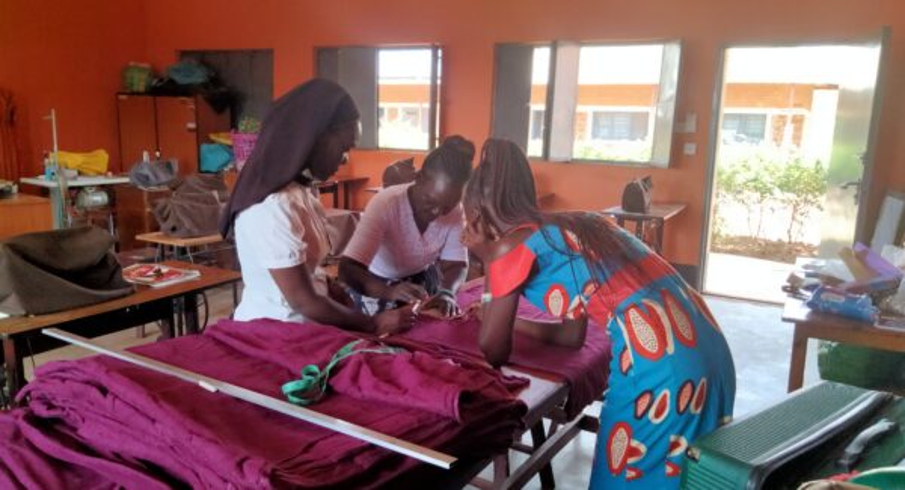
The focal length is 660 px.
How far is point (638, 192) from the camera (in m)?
4.86
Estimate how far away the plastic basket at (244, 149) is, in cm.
657.4
